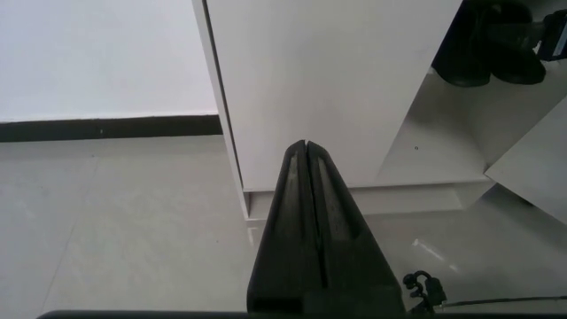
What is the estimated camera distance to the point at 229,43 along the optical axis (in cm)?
24.9

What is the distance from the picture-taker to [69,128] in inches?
23.53

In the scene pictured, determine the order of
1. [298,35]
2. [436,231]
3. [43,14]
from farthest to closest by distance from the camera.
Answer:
[436,231] > [43,14] > [298,35]

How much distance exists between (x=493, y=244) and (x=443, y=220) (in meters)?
0.091

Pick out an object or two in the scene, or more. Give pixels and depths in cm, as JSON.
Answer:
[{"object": "slippers", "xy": [487, 53], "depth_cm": 32.8}]

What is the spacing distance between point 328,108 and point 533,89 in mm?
281

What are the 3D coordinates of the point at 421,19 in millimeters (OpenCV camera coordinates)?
(121, -123, 244)

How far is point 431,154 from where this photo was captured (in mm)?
471

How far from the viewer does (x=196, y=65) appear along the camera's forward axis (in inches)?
20.14

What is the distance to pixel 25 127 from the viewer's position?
1.938 feet

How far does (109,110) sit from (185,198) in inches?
9.25

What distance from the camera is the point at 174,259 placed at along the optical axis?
1.613 feet

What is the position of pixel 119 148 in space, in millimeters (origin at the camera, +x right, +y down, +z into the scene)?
(-345, -30, 616)

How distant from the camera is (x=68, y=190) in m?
0.561

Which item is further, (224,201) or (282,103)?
(224,201)

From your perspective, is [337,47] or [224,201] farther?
[224,201]

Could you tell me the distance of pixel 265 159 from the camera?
0.380 m

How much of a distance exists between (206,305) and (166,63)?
16.18 inches
